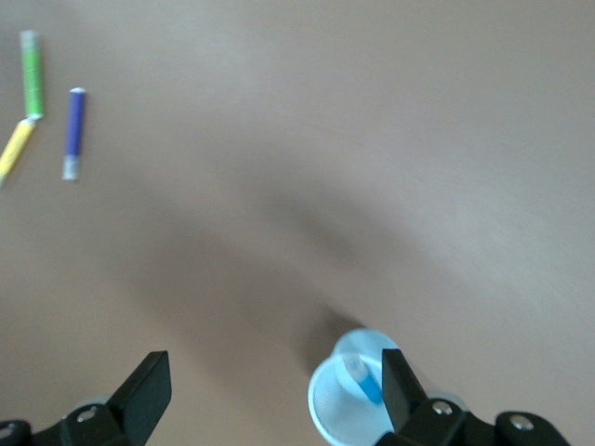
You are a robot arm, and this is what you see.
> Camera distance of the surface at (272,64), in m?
0.436 metres
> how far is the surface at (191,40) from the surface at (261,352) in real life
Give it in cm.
41.3 centimetres
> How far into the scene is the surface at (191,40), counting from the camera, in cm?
46.9 centimetres
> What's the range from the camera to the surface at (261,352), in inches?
17.6 inches
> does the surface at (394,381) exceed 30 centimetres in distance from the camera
no
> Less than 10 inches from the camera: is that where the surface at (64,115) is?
no
